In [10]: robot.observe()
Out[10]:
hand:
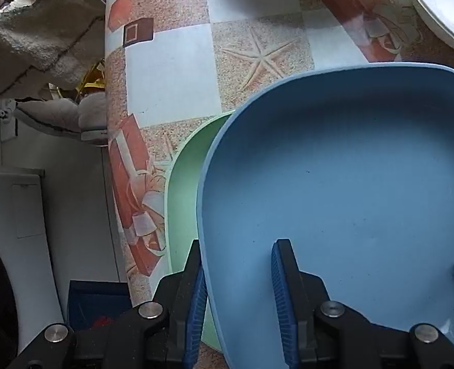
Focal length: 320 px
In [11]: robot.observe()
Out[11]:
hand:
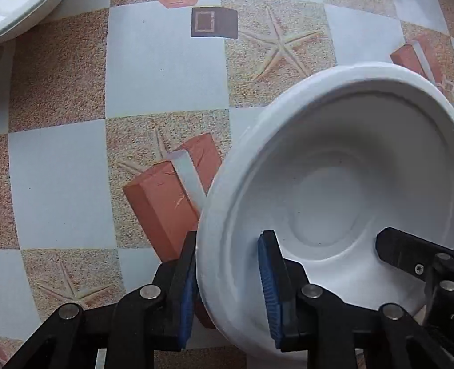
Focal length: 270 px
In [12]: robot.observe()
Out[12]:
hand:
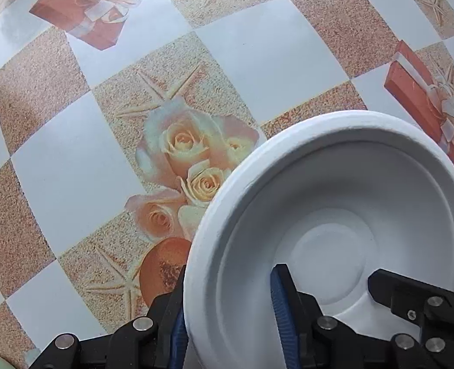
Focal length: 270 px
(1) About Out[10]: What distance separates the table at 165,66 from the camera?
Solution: 19.3 cm
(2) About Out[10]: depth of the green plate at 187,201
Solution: 16.8 cm
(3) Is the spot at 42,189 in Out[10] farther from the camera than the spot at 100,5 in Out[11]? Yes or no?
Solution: Yes
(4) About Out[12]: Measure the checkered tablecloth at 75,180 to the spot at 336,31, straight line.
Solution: 16.8 cm
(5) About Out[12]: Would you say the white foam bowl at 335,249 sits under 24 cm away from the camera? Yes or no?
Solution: Yes
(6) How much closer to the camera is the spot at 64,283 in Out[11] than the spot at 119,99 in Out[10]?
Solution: 7.6 cm
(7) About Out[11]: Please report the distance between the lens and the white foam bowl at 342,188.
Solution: 12.8 cm
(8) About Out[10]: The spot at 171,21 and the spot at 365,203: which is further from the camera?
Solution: The spot at 171,21
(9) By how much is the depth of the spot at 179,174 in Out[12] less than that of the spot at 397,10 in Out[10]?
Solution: 5.0 cm
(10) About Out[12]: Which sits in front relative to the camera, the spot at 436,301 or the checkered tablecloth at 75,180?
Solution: The spot at 436,301
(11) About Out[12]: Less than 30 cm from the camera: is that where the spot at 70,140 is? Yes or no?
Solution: Yes
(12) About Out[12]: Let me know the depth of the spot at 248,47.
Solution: 12.7 cm
